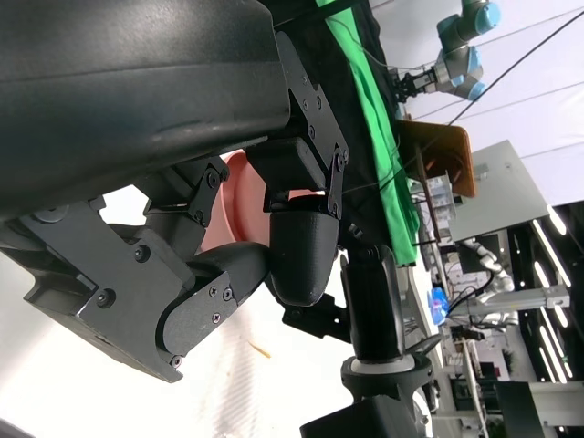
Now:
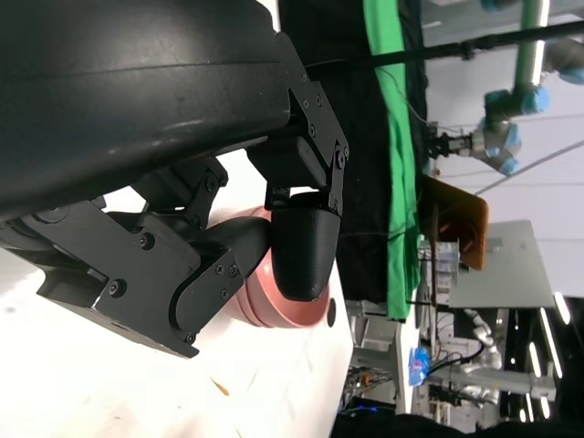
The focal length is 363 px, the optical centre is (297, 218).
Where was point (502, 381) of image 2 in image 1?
[517, 301]
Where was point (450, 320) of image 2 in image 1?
[455, 259]
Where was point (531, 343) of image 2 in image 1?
[535, 262]
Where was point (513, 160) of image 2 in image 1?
[479, 84]
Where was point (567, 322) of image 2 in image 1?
[563, 233]
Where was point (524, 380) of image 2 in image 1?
[537, 294]
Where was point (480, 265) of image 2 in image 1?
[473, 192]
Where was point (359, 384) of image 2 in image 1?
hidden
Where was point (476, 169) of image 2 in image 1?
[445, 102]
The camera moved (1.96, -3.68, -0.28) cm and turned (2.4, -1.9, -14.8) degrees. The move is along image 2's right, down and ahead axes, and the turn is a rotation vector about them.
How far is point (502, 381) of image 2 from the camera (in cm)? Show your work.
Match in image 1: (517, 301)
Lens distortion: small
Without the rotation = (517, 301) rotated by (-2.4, 1.9, 14.8) degrees = (505, 376)
Disparity in y = 376 - 381 = -5 px, too small to triangulate
Depth by eye ≈ 244.6 cm
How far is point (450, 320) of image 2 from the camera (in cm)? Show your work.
Match in image 1: (455, 259)
Lens distortion: small
Without the rotation = (455, 259) rotated by (-2.4, 1.9, 14.8) degrees = (453, 317)
Disparity in x = 453 - 450 = 3 px, too small to triangulate
Depth by eye ≈ 304.7 cm
